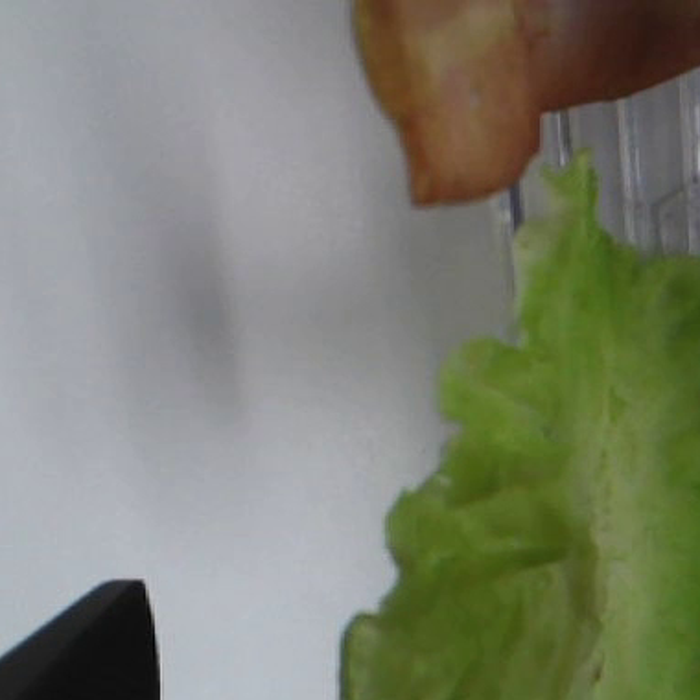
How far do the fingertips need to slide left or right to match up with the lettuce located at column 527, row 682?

1.2cm to the right, roughly.

